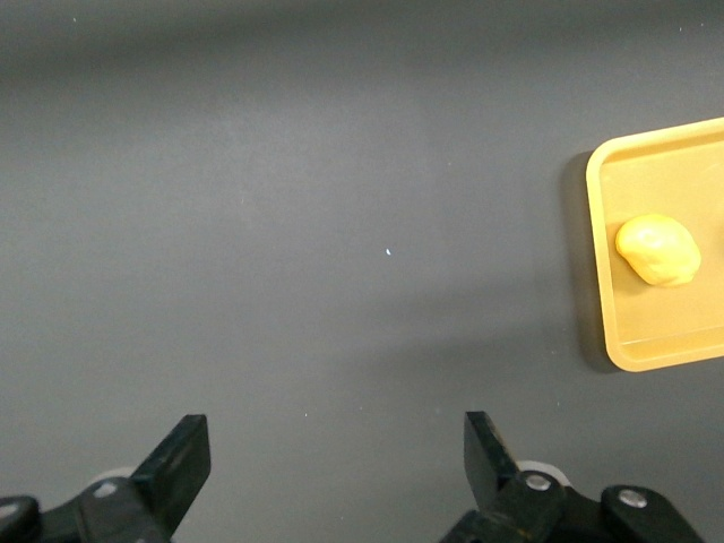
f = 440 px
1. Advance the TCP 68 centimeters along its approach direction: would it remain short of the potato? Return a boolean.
false
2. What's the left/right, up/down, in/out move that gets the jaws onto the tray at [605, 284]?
right 27.7 centimeters, then up 2.5 centimeters, then forward 32.4 centimeters
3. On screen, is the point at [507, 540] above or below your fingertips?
below
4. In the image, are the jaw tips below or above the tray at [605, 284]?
below
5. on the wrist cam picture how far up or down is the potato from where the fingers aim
up 6.3 centimeters
